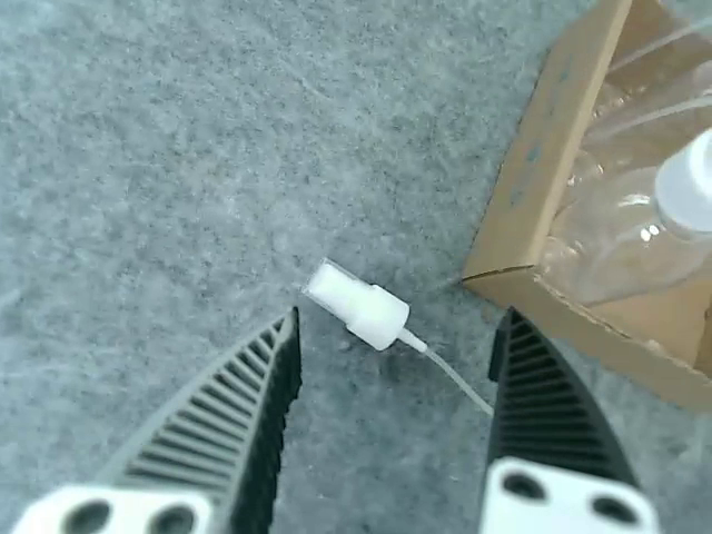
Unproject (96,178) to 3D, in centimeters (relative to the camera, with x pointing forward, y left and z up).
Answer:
(20.1, 10.3, 3.7)

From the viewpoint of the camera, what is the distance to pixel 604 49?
0.210m

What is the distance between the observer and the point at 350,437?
0.200 metres

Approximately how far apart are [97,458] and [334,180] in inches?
5.63

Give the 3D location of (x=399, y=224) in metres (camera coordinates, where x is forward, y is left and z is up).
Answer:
(0.230, -0.021, 0.022)

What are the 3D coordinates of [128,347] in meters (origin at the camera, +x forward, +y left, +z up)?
(0.192, 0.086, -0.029)

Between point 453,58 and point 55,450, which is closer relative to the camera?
point 55,450

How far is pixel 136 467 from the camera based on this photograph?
83 millimetres

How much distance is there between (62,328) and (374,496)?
134mm

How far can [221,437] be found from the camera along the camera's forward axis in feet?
0.296

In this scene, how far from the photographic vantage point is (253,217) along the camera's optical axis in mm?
212

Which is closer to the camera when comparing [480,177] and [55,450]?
[55,450]

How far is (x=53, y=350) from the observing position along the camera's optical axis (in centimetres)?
18.5

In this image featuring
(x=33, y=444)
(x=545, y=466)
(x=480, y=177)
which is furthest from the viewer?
(x=480, y=177)

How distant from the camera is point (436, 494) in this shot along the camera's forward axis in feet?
0.667

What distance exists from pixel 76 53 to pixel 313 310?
145 millimetres

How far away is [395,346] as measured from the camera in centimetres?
21.5

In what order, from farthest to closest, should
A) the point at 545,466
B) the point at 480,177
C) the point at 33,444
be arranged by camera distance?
the point at 480,177
the point at 33,444
the point at 545,466

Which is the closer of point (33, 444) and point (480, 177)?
point (33, 444)

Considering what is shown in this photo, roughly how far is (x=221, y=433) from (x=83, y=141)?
0.529 feet

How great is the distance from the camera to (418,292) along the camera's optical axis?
8.86 inches

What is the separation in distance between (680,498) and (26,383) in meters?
0.278

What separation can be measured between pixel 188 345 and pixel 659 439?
0.699 feet
